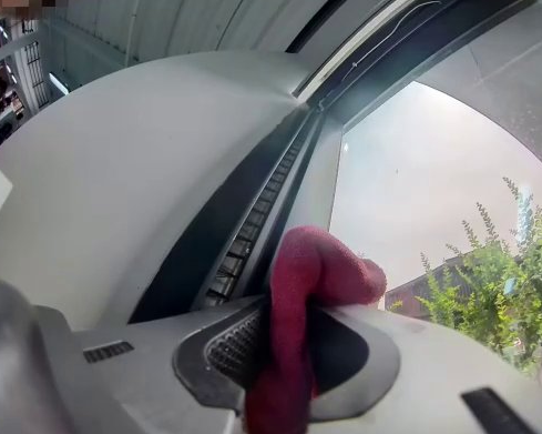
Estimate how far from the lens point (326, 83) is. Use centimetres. About 31.4 centimetres.
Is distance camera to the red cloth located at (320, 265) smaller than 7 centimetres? No.
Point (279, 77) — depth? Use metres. About 0.410 metres.
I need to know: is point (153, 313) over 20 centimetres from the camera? No.
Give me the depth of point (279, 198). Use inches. About 6.2 inches.
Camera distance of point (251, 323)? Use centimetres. About 7.6 centimetres.
